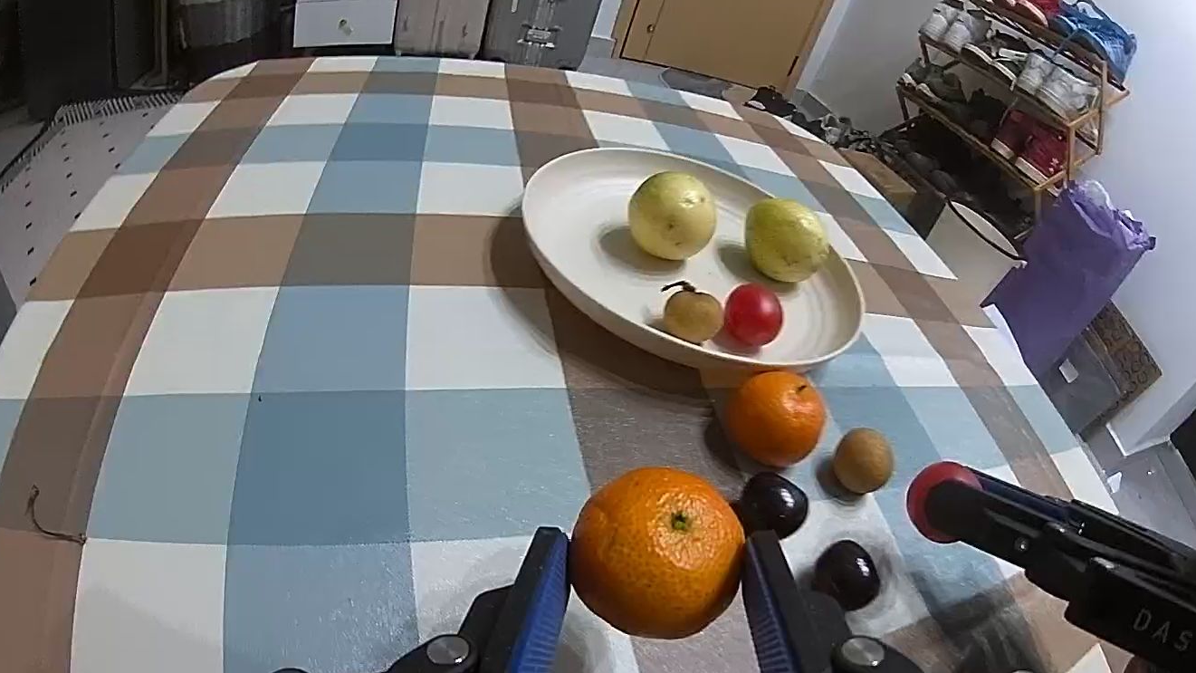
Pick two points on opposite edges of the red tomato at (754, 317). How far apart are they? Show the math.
True span ≈ 3.0 cm
Endpoints: (725, 303), (780, 330)
Apparent span = √((780 − 725)² + (330 − 303)²) = 61 px
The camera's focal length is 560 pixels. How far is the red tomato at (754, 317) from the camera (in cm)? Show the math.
Distance from the camera = focal length × true span / apparent span = 560 × 3.0 / 61 = 27.5 cm
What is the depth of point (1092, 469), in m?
0.341
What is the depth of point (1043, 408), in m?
0.368
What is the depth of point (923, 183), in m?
1.559
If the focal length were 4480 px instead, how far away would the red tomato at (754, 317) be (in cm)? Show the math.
Distance from the camera = focal length × true span / apparent span = 4480 × 3.0 / 61 = 220.3 cm
